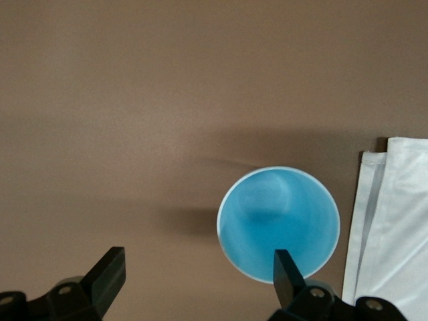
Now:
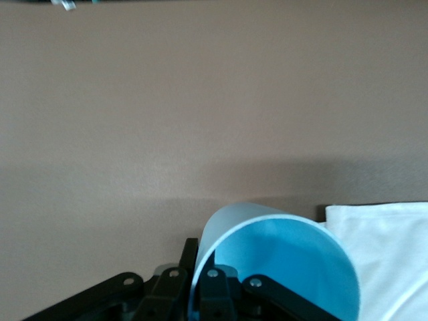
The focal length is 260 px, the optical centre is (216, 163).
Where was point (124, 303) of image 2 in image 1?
on the gripper
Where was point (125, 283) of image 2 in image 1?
on the gripper
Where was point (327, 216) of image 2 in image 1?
[388, 147]
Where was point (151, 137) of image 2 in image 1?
[223, 60]
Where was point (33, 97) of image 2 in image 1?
[102, 10]
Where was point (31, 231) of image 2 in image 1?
[102, 146]
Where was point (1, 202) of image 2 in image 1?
[73, 117]
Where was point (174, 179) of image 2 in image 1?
[244, 104]
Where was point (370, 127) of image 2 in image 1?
out of view
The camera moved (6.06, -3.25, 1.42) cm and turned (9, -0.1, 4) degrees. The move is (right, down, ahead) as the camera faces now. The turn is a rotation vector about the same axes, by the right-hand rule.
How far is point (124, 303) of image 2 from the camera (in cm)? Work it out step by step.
Match in image 1: it moves with the camera, so can't triangulate
Estimated depth ≈ 10.4 cm
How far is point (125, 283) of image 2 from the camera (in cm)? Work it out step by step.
Match in image 1: it moves with the camera, so can't triangulate
Estimated depth ≈ 10.8 cm
